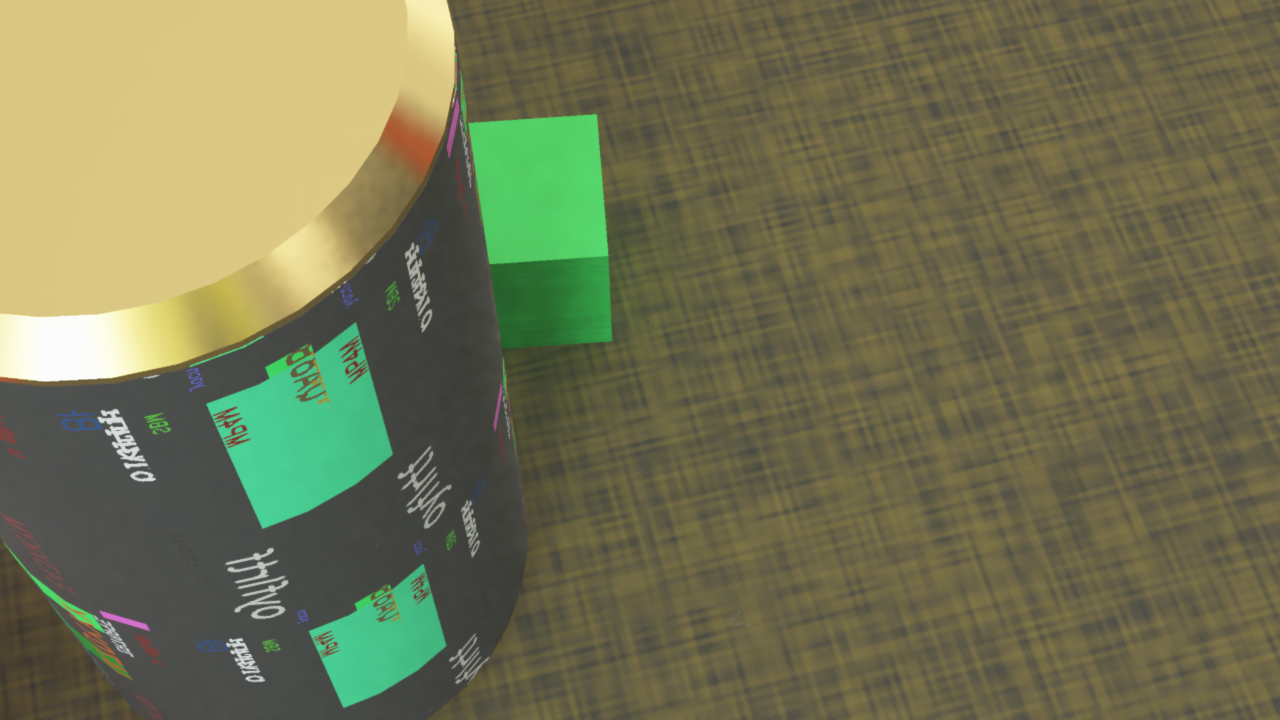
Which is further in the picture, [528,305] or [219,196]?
[528,305]

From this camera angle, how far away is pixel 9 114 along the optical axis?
174 millimetres

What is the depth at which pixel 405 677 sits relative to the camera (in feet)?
0.821

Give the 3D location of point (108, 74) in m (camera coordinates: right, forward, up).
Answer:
(-0.049, 0.176, 0.026)

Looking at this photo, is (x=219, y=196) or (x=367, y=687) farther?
(x=367, y=687)

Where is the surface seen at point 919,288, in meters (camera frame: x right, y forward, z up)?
(0.045, 0.306, 0.011)

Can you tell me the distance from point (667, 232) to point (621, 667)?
0.075 m

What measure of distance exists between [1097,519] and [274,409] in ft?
0.493

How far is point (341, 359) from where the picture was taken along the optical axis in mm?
180

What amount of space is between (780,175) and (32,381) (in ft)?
0.566

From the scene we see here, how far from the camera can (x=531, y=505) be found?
0.288 meters

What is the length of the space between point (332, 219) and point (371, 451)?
3.6cm

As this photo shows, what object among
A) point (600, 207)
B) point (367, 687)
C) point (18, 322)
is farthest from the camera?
point (600, 207)

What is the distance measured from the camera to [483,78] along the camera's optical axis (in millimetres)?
327

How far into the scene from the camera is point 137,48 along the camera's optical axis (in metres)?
0.177

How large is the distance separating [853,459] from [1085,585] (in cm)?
3.9

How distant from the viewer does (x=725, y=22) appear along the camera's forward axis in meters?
0.332

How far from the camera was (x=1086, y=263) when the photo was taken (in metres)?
0.308

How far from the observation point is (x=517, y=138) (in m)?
0.290

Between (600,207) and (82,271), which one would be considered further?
(600,207)

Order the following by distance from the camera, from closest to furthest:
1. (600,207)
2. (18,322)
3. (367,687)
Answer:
1. (18,322)
2. (367,687)
3. (600,207)

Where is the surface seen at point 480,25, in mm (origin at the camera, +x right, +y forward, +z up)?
(-28, 333, 58)
